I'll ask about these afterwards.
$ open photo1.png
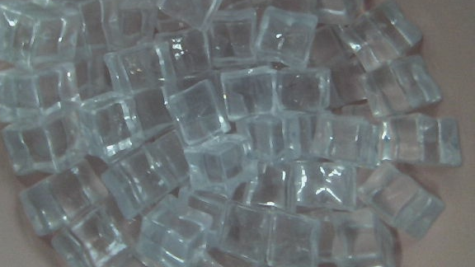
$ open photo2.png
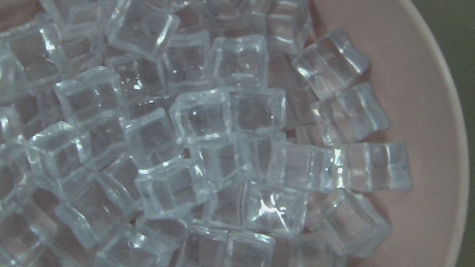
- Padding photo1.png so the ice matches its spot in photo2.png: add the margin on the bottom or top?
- bottom
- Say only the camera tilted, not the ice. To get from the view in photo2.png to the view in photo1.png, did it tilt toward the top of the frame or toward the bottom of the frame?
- toward the top of the frame
